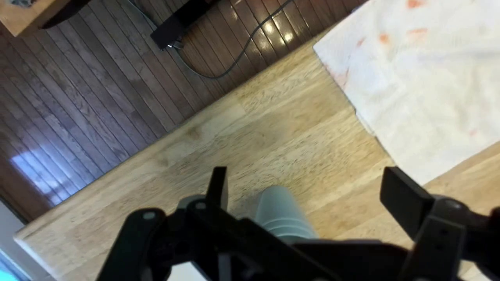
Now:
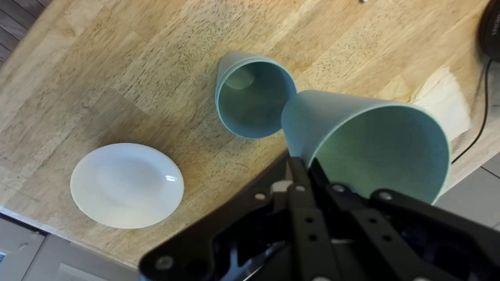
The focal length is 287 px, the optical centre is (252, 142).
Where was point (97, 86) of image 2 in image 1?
[170, 203]
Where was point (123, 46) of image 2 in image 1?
[200, 180]
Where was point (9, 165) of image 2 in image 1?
[80, 245]
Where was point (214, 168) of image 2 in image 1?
out of view
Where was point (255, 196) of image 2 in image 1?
on the gripper
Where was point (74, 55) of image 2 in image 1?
[161, 178]
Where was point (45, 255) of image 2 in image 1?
out of view
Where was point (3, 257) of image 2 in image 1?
out of view
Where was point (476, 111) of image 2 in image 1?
out of view
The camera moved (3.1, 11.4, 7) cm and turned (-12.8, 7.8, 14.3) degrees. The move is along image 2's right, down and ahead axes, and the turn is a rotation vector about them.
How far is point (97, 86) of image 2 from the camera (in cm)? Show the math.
Same point in image 1: (170, 203)
Lens distortion: small
Without the rotation = (170, 203) rotated by (12.8, -7.8, -14.3) degrees = (140, 163)
Parallax in y = 163 - 86 = 77 px
Pixels from centre = 163 - 142 = 21 px
Depth = (focal length * move down - pixels from centre * move ahead) / parallax = (287 * 11.4 - 21 * 7) / 77 = (3271.8 - 147) / 77 = 3124.8 / 77 = 40.6 cm
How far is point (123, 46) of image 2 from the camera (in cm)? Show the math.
Same point in image 1: (200, 180)
Lens distortion: small
Without the rotation = (200, 180) rotated by (12.8, -7.8, -14.3) degrees = (163, 133)
Parallax in y = 133 - 46 = 87 px
Pixels from centre = 133 - 142 = -9 px
Depth = (focal length * move down - pixels from centre * move ahead) / parallax = (287 * 11.4 - (-9) * 7) / 87 = (3271.8 - (-63)) / 87 = 3334.8 / 87 = 38.3 cm
